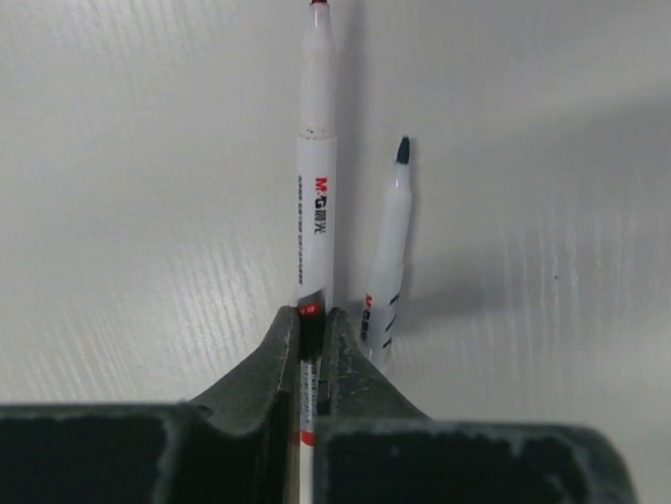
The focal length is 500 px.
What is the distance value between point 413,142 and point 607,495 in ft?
0.372

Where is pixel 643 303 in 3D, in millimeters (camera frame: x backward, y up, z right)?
(-146, -15, 91)

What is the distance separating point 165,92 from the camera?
135 millimetres

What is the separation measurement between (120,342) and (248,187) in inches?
2.75

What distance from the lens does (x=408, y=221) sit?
143mm

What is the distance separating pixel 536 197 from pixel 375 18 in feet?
0.210

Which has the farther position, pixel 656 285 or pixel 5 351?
pixel 5 351

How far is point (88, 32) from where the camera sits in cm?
13.1

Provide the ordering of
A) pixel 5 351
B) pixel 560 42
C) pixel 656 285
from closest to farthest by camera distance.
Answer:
pixel 560 42 → pixel 656 285 → pixel 5 351

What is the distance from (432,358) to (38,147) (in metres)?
0.133

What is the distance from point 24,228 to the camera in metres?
0.152

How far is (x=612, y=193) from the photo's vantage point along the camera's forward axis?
0.136 m

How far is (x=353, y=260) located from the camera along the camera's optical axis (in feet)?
0.485

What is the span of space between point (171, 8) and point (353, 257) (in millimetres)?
81

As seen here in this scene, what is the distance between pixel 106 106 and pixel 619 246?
0.148 metres

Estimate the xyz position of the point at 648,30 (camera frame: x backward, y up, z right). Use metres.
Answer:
(-0.121, 0.054, 0.076)

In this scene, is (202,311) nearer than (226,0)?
No

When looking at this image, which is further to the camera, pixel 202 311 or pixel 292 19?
pixel 202 311

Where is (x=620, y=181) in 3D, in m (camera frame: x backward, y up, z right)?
(-0.134, 0.019, 0.077)

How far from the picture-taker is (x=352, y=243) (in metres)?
0.146

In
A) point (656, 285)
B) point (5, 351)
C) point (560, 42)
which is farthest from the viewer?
point (5, 351)

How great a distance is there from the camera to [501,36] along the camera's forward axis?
4.88 inches

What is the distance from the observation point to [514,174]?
0.136 metres
